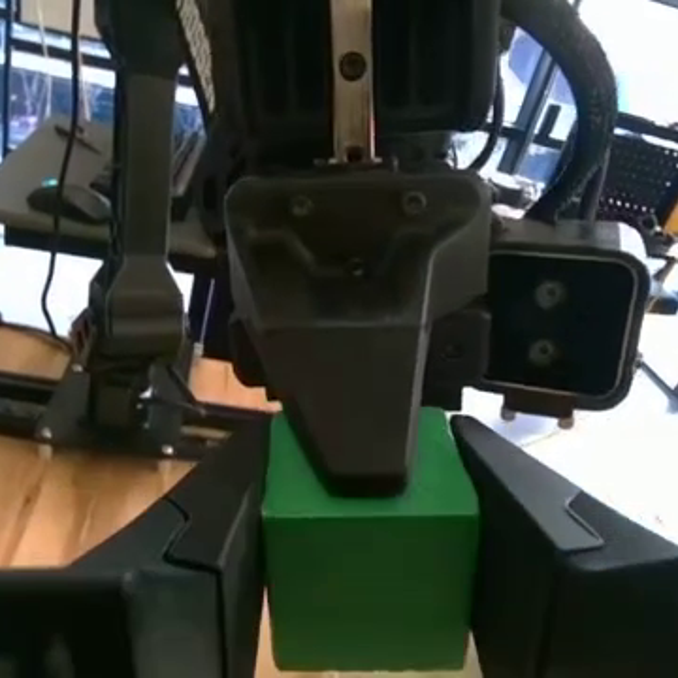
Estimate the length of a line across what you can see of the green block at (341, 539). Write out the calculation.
Actual span: about 2.9 cm
Endpoints: (264, 539), (477, 539)
Span in pixels = 477 - 264 = 213 px
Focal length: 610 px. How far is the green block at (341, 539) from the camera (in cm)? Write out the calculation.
Distance from the camera = focal length * actual span / span in pixels = 610 * 2.9 / 213 = 8.3 cm
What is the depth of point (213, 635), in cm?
6.6
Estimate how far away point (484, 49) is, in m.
0.15
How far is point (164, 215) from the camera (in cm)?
49.3
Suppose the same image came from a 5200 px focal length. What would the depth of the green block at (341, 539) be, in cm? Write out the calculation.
Distance from the camera = focal length * actual span / span in pixels = 5200 * 2.9 / 213 = 70.8 cm
